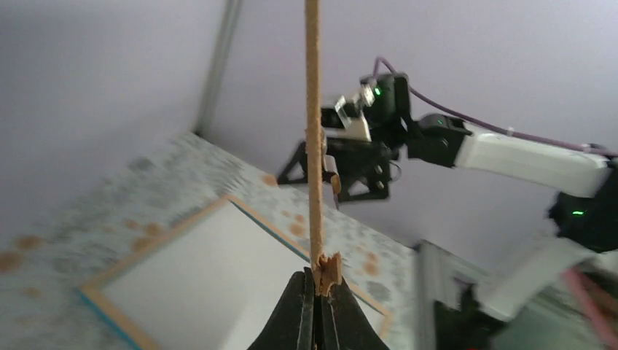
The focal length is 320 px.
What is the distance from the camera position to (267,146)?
2.965 ft

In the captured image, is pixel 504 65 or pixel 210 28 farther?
pixel 210 28

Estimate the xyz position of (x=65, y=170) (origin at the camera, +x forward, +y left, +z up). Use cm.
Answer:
(52.5, 41.2, 0.5)

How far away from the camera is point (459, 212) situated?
856 millimetres

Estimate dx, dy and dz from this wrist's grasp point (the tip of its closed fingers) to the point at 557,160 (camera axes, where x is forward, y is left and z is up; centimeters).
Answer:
(32.3, -33.0, 5.2)

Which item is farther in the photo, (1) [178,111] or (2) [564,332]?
(2) [564,332]

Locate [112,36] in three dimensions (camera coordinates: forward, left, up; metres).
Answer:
(0.479, 0.303, 0.211)

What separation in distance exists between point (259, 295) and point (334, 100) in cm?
38.1

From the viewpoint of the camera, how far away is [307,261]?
2.203 feet

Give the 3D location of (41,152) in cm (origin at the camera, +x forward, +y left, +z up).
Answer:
(46.2, 39.9, 3.2)

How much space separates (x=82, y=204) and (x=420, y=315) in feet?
2.350

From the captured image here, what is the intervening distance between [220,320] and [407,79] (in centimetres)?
46.8

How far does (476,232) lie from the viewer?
34.33 inches

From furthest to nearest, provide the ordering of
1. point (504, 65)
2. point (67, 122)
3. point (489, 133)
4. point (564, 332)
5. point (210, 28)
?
point (564, 332) > point (210, 28) > point (504, 65) > point (67, 122) > point (489, 133)

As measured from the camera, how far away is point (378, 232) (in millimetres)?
867

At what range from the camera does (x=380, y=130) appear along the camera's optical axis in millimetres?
465

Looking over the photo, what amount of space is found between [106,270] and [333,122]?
0.425m

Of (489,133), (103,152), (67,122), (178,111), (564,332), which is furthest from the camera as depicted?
(564,332)

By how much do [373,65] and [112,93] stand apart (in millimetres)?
538

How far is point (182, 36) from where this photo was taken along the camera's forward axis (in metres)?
0.641

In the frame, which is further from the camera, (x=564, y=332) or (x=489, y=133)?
(x=564, y=332)

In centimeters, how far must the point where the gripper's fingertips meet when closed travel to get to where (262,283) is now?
53.9

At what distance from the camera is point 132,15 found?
49.1cm

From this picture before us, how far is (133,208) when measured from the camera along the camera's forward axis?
60.7 centimetres

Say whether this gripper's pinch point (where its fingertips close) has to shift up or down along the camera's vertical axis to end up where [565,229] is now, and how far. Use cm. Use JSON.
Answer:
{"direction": "down", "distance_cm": 4.5}

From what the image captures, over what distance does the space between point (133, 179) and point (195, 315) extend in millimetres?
329

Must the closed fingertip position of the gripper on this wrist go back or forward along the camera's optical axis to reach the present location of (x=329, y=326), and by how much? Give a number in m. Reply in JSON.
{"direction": "back", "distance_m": 0.033}
